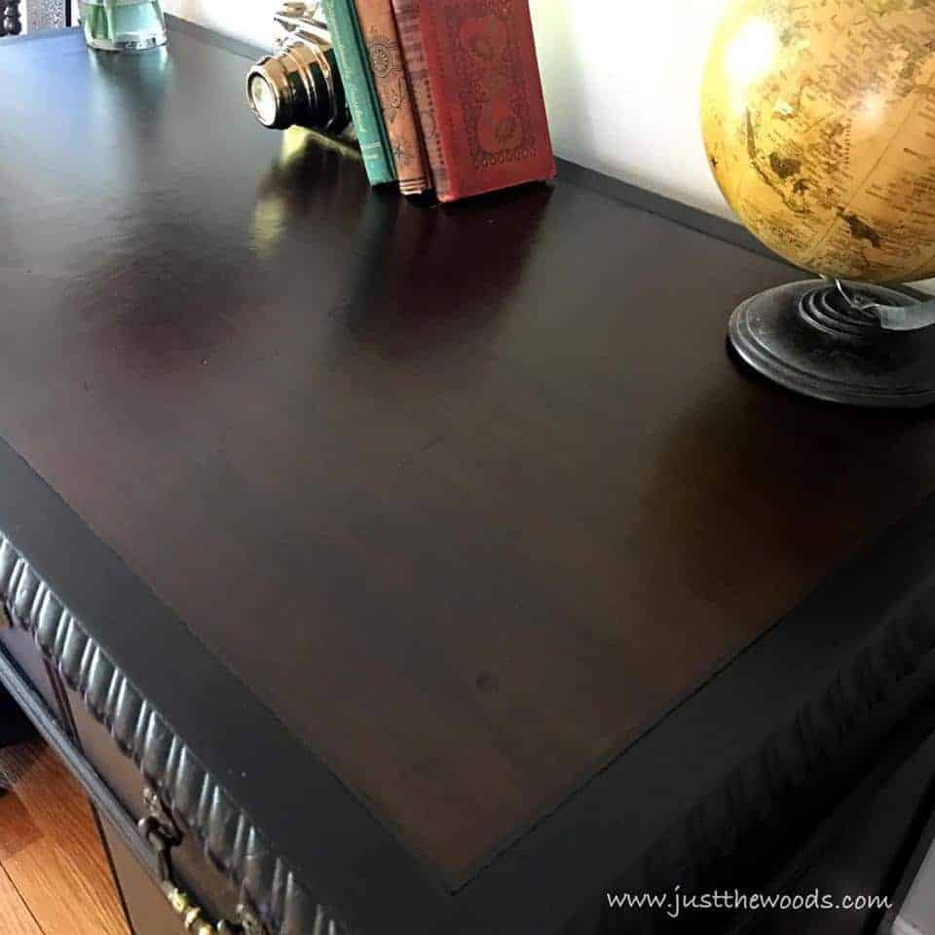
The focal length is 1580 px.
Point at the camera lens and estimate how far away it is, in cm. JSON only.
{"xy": [298, 89], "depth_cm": 114.8}
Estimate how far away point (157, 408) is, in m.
0.889
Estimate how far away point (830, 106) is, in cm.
82.4
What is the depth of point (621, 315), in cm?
98.5
